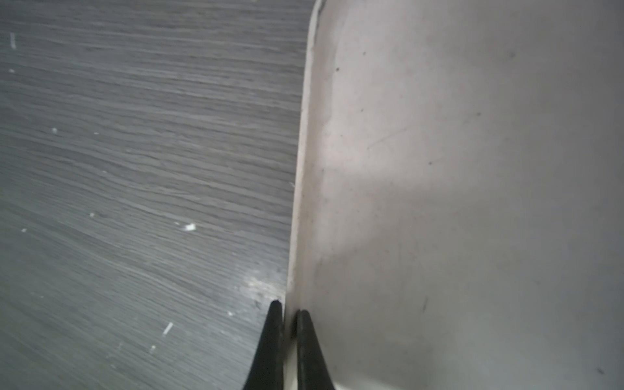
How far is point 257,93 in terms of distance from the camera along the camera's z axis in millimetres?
97

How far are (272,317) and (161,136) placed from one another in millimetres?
100

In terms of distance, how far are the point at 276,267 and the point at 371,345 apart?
0.050m

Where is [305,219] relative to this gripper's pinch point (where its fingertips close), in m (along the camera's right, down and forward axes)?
(0.000, -0.041, 0.000)

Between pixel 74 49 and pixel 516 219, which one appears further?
pixel 74 49

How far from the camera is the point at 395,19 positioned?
8.0 centimetres

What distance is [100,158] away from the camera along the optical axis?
12.6 cm

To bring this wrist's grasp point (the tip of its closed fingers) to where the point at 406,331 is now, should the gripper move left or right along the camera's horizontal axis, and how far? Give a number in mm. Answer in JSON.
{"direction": "right", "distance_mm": 41}

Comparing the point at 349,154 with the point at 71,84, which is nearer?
the point at 349,154

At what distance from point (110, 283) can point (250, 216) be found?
0.103m

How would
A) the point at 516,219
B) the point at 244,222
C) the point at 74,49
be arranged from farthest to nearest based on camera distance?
the point at 74,49
the point at 244,222
the point at 516,219

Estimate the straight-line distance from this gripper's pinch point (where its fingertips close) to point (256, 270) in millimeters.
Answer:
30

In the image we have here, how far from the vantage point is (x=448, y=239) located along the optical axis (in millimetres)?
82

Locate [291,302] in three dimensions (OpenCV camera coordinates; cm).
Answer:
(-0.6, 4.3, 9.6)

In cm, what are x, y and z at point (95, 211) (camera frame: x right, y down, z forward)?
(-12.4, 0.8, 13.0)

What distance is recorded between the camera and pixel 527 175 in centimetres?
7.5

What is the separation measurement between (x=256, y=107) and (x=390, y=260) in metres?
0.084

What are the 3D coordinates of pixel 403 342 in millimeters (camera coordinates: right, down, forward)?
(40, 55, 88)

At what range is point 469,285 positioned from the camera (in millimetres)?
81

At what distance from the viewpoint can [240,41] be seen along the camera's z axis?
0.321ft

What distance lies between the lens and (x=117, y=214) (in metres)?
0.126

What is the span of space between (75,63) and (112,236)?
97mm

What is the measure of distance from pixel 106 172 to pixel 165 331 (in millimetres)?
91

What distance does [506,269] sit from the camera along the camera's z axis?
0.078 m

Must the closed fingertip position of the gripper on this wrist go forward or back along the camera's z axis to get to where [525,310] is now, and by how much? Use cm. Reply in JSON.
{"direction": "back", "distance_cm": 1.8}

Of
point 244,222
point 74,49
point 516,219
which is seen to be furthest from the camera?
point 74,49

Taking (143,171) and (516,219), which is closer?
(516,219)
